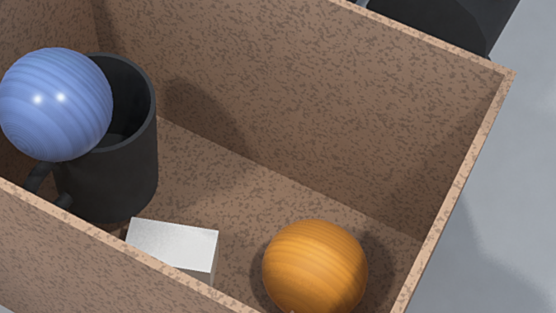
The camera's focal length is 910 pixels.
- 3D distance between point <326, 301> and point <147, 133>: 16.3 cm
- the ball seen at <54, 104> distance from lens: 49.6 cm
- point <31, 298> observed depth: 59.8 cm
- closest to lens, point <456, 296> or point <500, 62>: point <456, 296>
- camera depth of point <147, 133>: 57.2 cm
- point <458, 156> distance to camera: 59.3 cm
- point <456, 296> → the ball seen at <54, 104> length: 34.0 cm
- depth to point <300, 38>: 57.5 cm
